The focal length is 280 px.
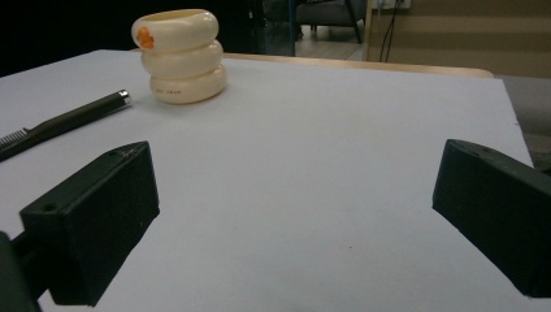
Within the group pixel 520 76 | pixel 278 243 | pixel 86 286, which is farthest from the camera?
pixel 520 76

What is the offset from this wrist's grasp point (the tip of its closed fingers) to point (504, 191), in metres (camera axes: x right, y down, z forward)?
(0.048, 0.002, -0.043)

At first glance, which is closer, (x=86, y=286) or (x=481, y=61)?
(x=86, y=286)

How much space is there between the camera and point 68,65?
1.895 ft

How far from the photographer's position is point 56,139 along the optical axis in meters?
0.311

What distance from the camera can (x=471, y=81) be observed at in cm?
34.2

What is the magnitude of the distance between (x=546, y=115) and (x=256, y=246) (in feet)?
6.710

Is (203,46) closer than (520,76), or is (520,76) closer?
(203,46)

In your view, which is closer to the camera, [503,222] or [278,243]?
[503,222]

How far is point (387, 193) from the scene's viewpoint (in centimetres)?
19.9

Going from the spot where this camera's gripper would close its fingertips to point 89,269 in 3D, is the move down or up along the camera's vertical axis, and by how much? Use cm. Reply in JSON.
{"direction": "down", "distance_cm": 1.8}

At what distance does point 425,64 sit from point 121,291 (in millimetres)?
1576

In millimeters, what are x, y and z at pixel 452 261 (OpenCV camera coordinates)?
(96, 57, 151)

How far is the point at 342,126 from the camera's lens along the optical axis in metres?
0.282

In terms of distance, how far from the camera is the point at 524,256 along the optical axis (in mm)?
65

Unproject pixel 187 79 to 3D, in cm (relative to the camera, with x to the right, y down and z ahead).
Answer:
(-10.7, -9.3, 34.4)

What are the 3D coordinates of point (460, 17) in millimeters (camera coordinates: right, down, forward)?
(814, -606, 1229)

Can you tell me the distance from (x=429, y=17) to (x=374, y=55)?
290 millimetres

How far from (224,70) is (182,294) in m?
0.295

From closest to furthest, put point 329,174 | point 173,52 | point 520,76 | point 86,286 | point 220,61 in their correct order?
point 86,286 → point 329,174 → point 173,52 → point 220,61 → point 520,76

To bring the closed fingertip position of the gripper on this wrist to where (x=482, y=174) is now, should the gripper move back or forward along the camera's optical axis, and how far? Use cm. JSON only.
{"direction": "back", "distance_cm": 3.8}

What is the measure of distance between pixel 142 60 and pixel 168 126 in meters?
0.100

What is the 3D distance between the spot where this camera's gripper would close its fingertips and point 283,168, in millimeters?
122

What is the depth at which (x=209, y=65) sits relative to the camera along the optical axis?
0.348 m

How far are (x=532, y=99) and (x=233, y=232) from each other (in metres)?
2.233

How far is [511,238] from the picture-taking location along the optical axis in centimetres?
6.8

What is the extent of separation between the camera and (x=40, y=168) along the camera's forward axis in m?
0.266
